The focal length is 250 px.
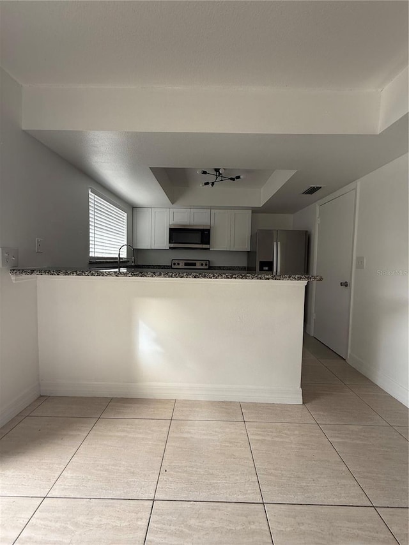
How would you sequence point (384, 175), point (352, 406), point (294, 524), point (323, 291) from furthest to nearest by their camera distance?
point (323, 291)
point (384, 175)
point (352, 406)
point (294, 524)

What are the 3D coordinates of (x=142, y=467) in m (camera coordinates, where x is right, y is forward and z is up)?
(-0.34, 1.37, -1.05)

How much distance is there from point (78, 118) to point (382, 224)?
8.91ft

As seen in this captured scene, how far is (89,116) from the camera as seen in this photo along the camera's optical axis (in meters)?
1.77

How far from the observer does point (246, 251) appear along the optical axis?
15.5ft

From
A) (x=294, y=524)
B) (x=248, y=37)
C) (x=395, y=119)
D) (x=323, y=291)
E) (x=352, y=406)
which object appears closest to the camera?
(x=294, y=524)

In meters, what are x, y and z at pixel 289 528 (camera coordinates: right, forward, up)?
(0.36, 1.08, -1.09)

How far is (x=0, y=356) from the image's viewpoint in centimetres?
165

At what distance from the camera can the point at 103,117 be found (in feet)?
5.82

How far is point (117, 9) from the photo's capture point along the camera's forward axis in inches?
47.4

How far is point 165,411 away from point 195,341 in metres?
0.54

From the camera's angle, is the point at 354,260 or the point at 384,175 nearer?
the point at 384,175

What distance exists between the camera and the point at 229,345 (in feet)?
6.67

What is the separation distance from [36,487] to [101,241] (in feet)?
8.50

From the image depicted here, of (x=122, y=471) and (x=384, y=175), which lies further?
(x=384, y=175)

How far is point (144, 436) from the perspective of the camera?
160 centimetres

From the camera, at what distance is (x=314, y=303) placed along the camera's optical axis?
3867mm

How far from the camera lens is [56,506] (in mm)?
1146

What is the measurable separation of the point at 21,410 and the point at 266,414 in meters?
1.78

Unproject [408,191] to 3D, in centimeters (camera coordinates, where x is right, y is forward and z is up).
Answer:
(167, 207, 66)

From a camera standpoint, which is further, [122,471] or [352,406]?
[352,406]

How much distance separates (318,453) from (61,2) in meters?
2.71

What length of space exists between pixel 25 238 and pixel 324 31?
2234mm
